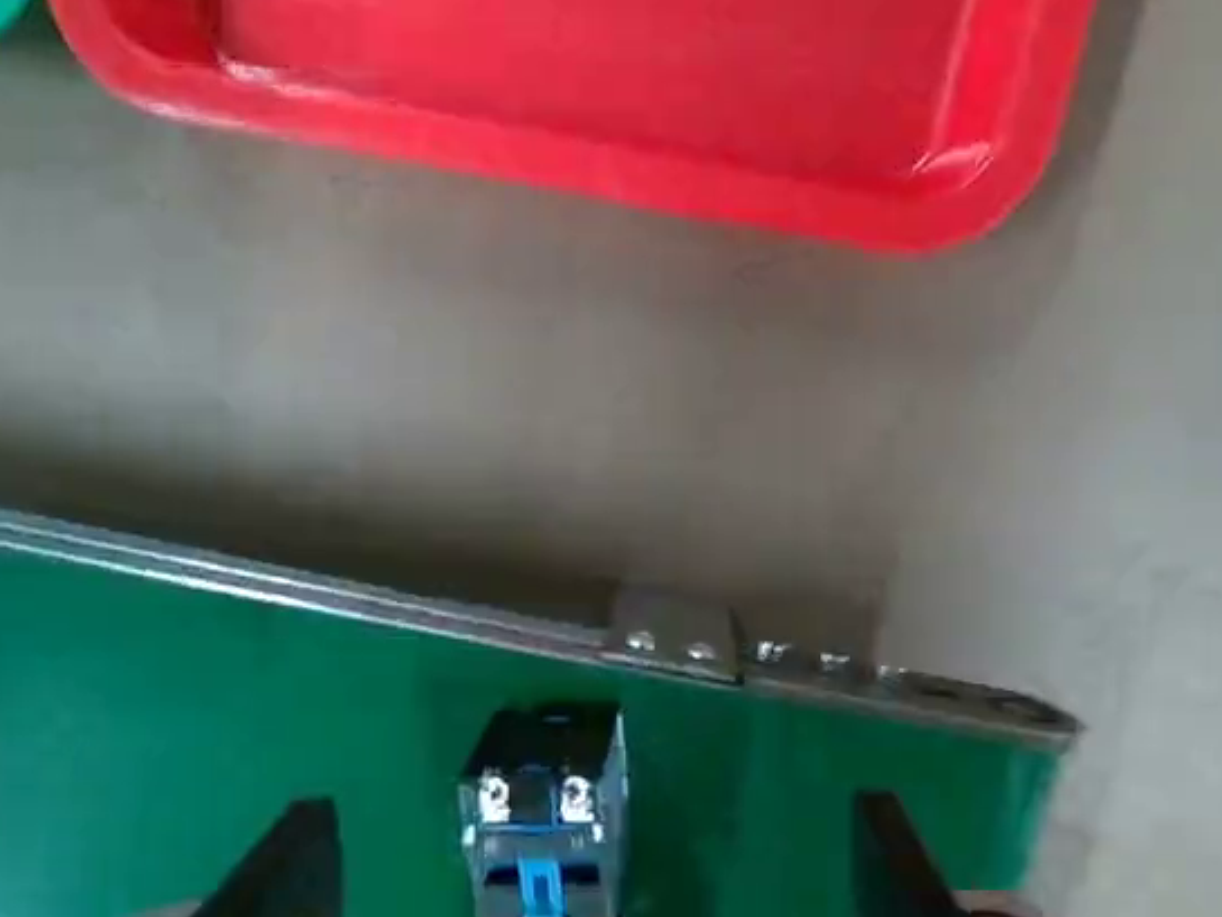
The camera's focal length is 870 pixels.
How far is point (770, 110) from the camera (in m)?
0.24
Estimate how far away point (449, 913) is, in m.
0.22
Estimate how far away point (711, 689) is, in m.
0.20
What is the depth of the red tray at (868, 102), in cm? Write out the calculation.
Physical size ≈ 23.8 cm
Opposite edges: (140, 104), (1066, 104)
Size in the image = 1066 - 140 = 926 px
Depth = focal length × physical size / size in the image = 870 × 23.8 / 926 = 22.4 cm
